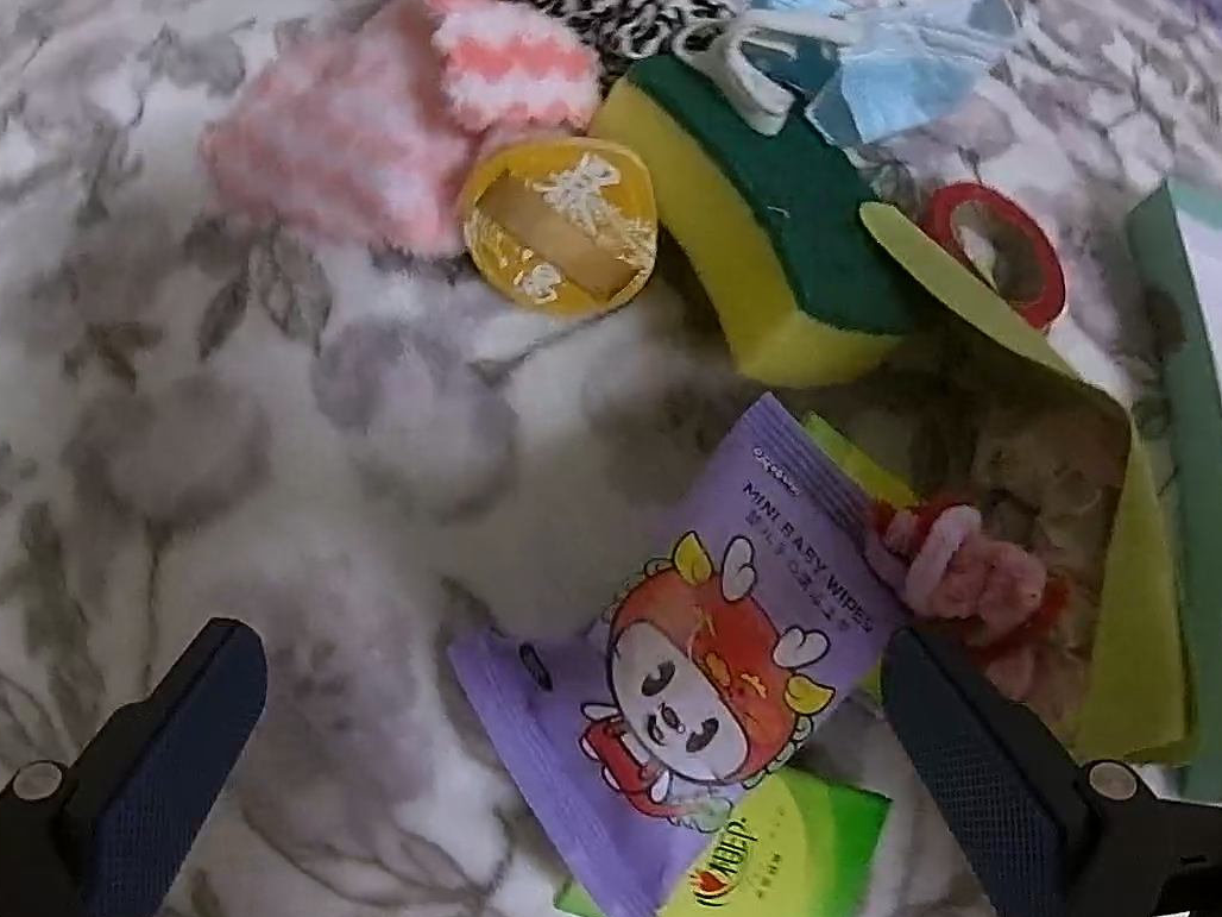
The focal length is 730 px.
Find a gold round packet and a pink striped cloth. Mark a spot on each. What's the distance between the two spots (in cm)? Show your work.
Gold round packet: at (561, 213), depth: about 17.8 cm
Pink striped cloth: at (357, 138), depth: about 18.4 cm
Gap across the image: about 6.2 cm
Depth gap = 18.4 - 17.8 = 0.6 cm
Straight-line distance = sqrt(gap across the image^2 + depth gap^2) = sqrt(6.2^2 + 0.6^2) = 6.2 cm
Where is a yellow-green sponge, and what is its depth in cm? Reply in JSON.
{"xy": [812, 305], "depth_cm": 14.8}
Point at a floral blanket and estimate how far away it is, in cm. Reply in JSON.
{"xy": [7, 412], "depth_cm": 18.5}
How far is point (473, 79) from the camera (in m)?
0.16
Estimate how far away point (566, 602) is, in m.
0.17
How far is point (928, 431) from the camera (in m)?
0.19
